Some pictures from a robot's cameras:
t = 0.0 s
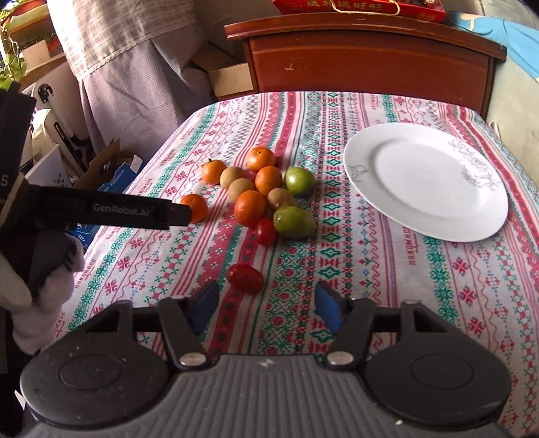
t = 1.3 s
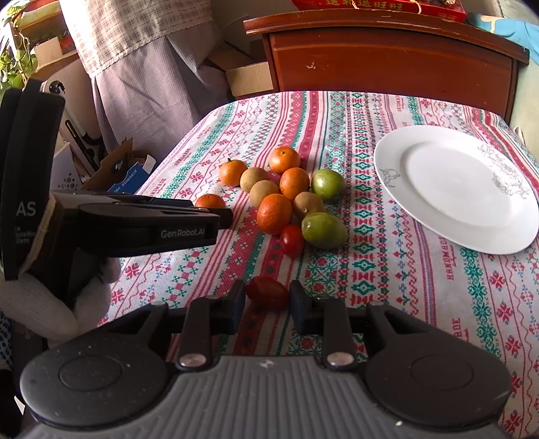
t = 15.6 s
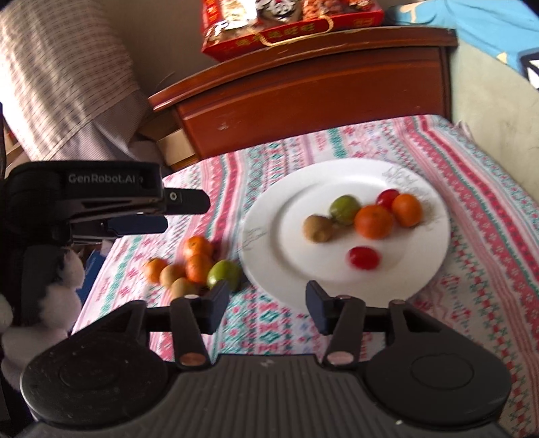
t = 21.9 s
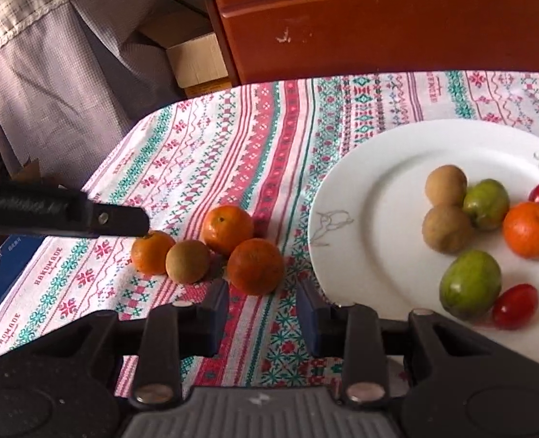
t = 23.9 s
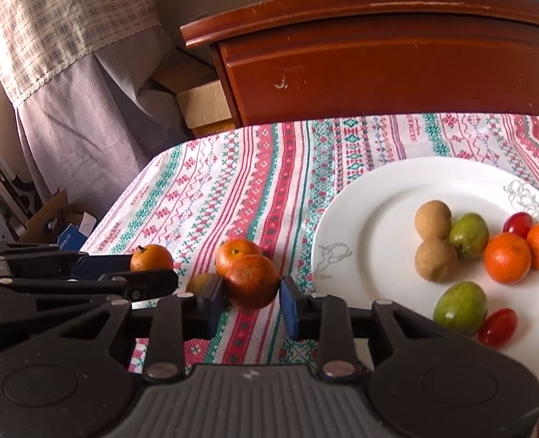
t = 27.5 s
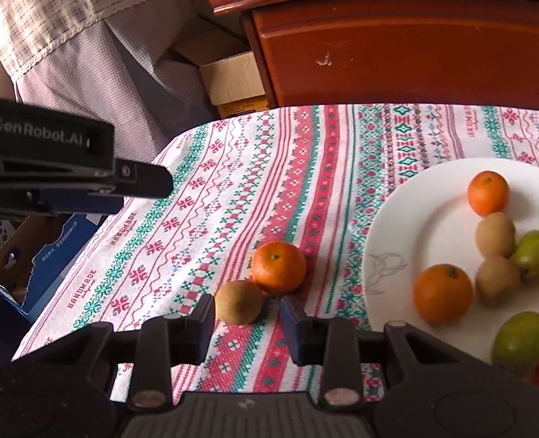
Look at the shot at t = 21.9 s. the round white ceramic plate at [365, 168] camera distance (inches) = 9
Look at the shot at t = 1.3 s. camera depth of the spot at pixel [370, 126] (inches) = 12
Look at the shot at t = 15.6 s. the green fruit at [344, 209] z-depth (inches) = 9
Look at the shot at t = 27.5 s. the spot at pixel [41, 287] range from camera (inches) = 15
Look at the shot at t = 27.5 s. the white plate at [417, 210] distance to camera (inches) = 8
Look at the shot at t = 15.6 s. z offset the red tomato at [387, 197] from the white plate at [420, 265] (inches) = 2
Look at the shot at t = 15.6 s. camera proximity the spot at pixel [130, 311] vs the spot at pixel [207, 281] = spot at pixel [130, 311]
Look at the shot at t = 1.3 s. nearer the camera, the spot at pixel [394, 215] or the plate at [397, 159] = spot at pixel [394, 215]
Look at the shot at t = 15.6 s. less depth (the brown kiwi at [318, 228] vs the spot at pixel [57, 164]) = spot at pixel [57, 164]
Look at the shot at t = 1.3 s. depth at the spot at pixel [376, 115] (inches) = 13
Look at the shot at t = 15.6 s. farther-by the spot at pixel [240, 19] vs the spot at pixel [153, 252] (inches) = 3
